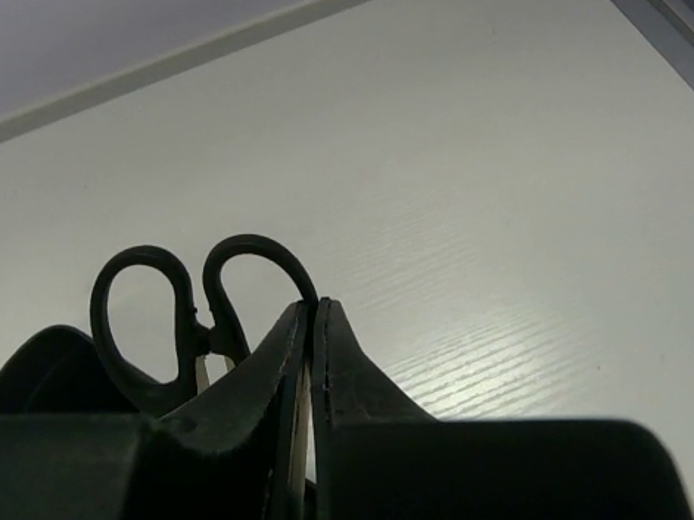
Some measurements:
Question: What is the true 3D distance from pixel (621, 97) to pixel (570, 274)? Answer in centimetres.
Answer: 13 centimeters

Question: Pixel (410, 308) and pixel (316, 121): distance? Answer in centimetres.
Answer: 15 centimeters

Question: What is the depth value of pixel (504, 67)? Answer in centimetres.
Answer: 38 centimeters

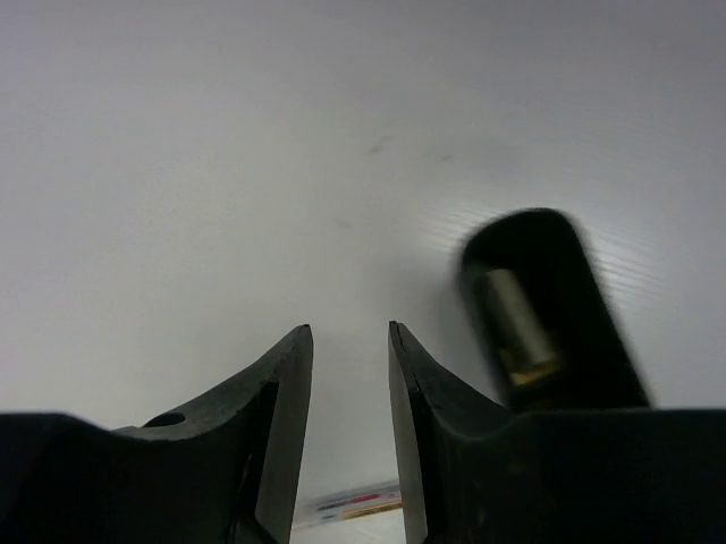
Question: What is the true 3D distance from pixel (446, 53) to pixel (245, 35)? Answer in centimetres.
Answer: 14 centimeters

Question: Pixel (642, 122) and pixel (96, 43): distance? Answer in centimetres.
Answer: 37 centimeters

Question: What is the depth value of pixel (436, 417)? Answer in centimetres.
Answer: 7 centimeters

